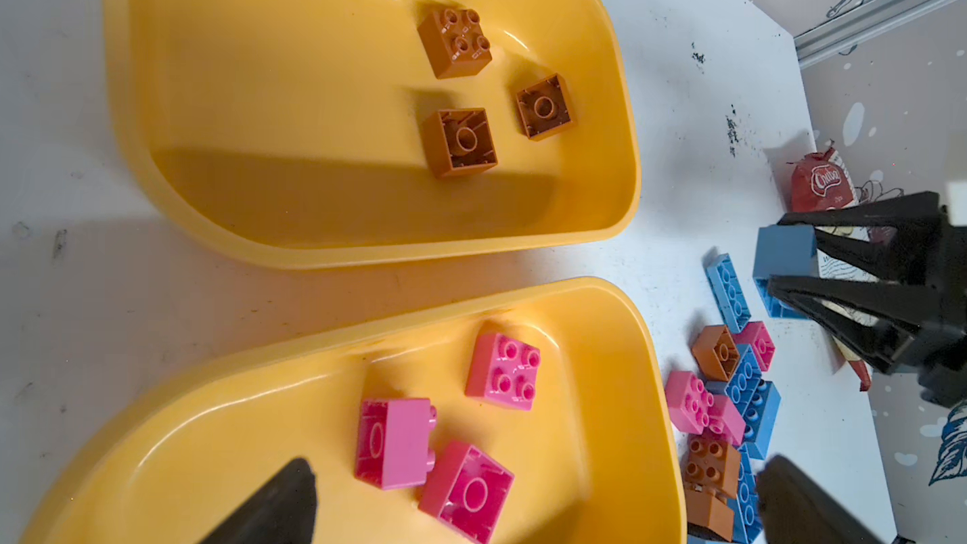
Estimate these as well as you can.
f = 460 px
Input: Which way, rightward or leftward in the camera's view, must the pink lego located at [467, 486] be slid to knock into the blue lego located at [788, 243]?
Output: rightward
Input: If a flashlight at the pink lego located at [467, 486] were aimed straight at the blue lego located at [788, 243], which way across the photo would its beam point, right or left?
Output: right
